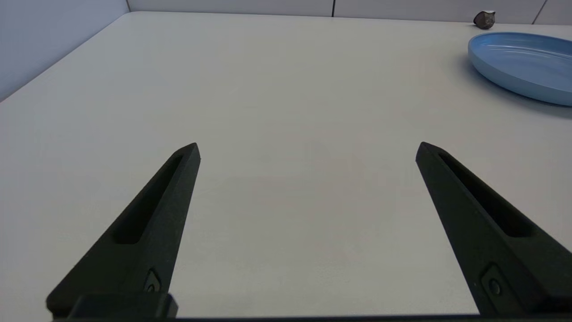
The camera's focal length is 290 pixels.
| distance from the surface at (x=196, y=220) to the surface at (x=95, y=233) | 0.07 m |
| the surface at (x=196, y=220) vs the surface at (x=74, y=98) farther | the surface at (x=74, y=98) |
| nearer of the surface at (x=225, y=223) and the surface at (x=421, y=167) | the surface at (x=421, y=167) |
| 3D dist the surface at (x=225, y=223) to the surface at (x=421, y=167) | 0.14 m |
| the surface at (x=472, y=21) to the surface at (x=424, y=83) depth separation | 0.20 m |
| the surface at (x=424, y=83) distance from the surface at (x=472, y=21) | 0.33 m |
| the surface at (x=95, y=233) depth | 0.20 m |
